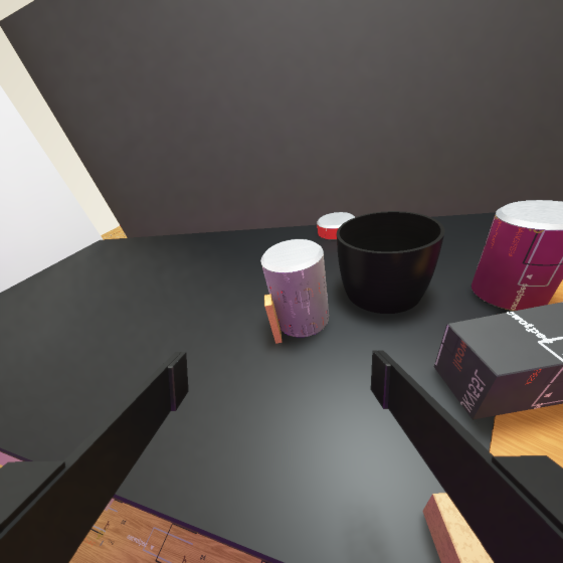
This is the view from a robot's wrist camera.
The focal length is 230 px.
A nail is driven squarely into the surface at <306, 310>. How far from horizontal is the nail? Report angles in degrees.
0°

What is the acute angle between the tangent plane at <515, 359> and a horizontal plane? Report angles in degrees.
0°

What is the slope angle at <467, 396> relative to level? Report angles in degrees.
90°

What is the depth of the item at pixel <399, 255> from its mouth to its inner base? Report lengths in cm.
9.7 cm

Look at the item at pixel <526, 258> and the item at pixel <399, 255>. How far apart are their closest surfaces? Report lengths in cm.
4.8 cm

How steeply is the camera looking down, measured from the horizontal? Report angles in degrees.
34°

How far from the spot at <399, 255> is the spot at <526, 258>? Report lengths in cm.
12.6 cm

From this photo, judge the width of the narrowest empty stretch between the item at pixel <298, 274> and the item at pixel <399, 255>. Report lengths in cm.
3.1 cm

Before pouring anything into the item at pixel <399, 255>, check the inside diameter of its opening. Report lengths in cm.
11.8 cm

